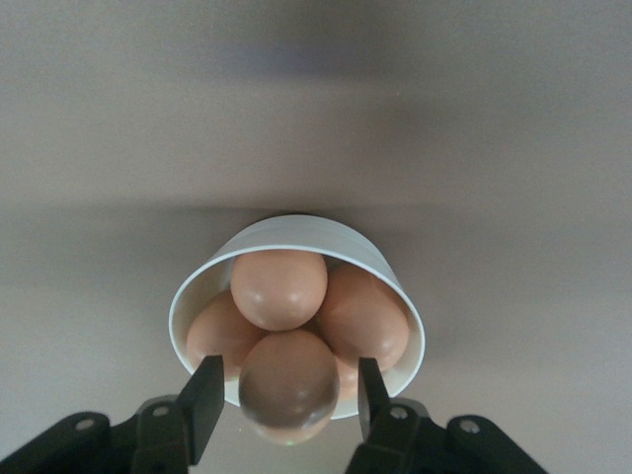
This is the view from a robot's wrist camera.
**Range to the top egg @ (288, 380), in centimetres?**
Looks like 15 centimetres.

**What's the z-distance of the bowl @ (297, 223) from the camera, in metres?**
0.17 metres from the camera.

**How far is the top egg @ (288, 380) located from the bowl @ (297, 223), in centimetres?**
About 7 centimetres.

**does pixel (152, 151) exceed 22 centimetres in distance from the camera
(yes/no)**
no

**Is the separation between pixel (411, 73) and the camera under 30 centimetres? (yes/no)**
yes

